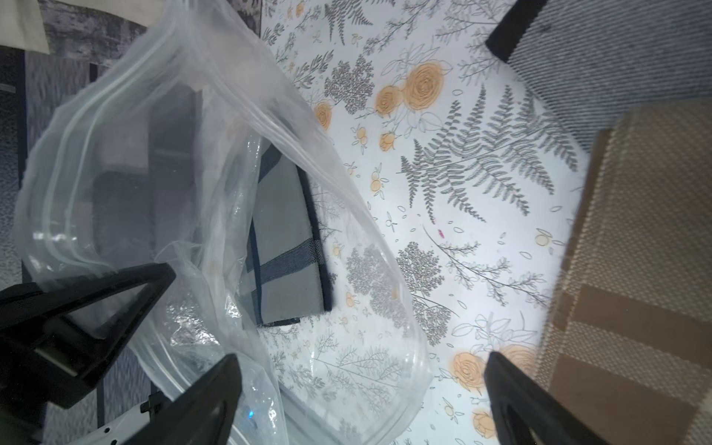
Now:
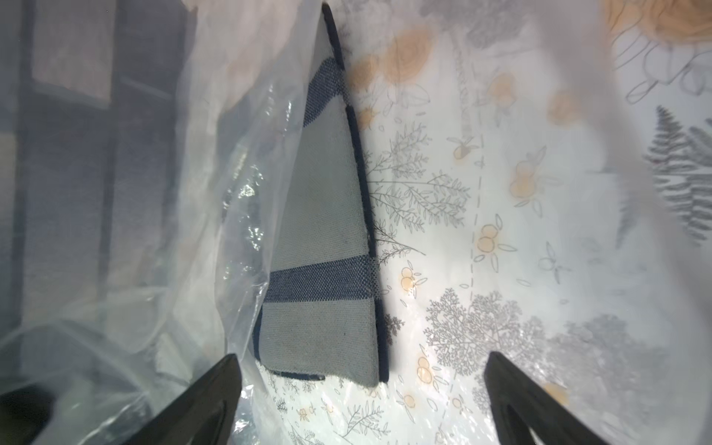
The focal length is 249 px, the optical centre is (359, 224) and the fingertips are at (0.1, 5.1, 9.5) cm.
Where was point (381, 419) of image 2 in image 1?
[333, 338]
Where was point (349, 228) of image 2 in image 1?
[301, 224]
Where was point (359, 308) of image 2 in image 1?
[310, 270]
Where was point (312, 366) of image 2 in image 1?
[290, 313]
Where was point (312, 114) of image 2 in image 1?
[273, 163]
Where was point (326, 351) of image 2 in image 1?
[297, 302]
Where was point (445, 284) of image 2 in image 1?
[352, 246]
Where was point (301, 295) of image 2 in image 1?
[281, 273]
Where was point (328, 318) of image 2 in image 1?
[297, 282]
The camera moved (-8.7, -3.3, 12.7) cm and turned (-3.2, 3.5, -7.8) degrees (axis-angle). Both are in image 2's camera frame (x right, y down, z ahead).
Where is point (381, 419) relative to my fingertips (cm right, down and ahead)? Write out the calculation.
Same point in image 1: (333, 338)
Lens distortion: small
Corrected for the turn = (333, 338) rotated by (3.2, -3.5, 7.8) degrees = (304, 317)
Parallax in y = 317 - 419 = -102 px
Pixels from centre = 317 - 224 = 93 px
Depth = (focal length · move down - pixels from centre · move ahead) / parallax = (249 · (-3.3) - 93 · 12.7) / (-102) = (-821.7 - 1181.1) / (-102) = -2002.8 / (-102) = 19.6 cm
Right of the camera ≈ 1.8 cm
Down from the camera ≈ 14.3 cm
Offset = (right, down, depth) - fingertips = (1.8, 14.3, 19.6) - (0.1, 5.1, 9.5) = (1.7, 9.2, 10.1) cm
Between the fingers? no
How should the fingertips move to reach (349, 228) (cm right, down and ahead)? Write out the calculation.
Same point in image 1: (301, 224)
Lens distortion: small
Corrected for the turn = (301, 224) rotated by (3.2, -3.5, 7.8) degrees = (286, 201)
Parallax in x = 286 - 349 = -63 px
Pixels from centre = 286 - 359 = -73 px
Depth = (focal length · move right - pixels from centre · move ahead) / parallax = (249 · (-8.7) - (-73) · 12.7) / (-63) = (-2166.3 - (-927.1)) / (-63) = -1239.2 / (-63) = 19.7 cm
Right of the camera = (x - centre x) · depth / focal length = (349 - 359) · 19.7 / 249 = -0.8 cm
Down from the camera = (y - centre y) · depth / focal length = (228 - 224) · 19.7 / 249 = 0.3 cm
Offset = (right, down, depth) - fingertips = (-0.8, 0.3, 19.7) - (0.1, 5.1, 9.5) = (-0.9, -4.8, 10.2) cm
Between the fingers? no
